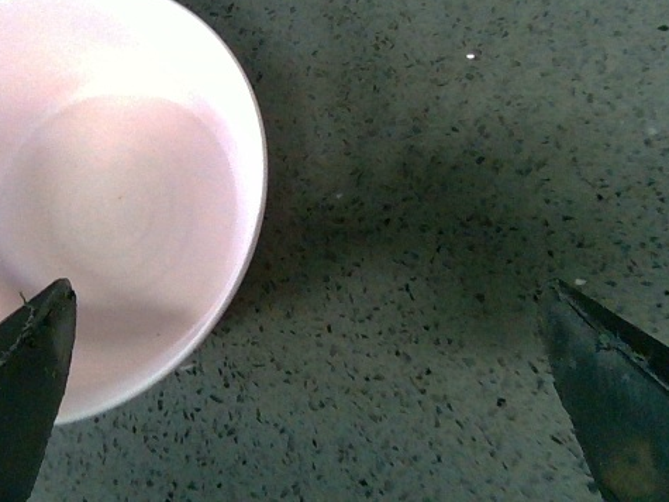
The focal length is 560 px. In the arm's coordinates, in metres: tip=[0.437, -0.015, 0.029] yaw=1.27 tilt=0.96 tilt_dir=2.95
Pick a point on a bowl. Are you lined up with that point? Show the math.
Bowl: at (51, 185)
Where the gripper would land, going straight down: (322, 346)
Error right in the image: about -0.088 m
Error up in the image: about 0.051 m
Image right, in the arm's axes = (cos(yaw), sin(yaw)) = (cos(1.27), sin(1.27)) = (0.296, 0.955)
Image up, in the arm's axes = (-sin(yaw), cos(yaw)) = (-0.955, 0.296)
Move = error right * image right + error up * image up = -0.088 * (0.296, 0.955) + 0.051 * (-0.955, 0.296) = (-0.075, -0.069) m
Goal = tip + move = (0.437, -0.015) + (-0.075, -0.069) = (0.362, -0.084) m
Length of the move = sqrt((-0.075)^2 + (-0.069)^2) = 0.102 m
Lined up (within 0.02 m)? 0.102 >= 0.02, so no
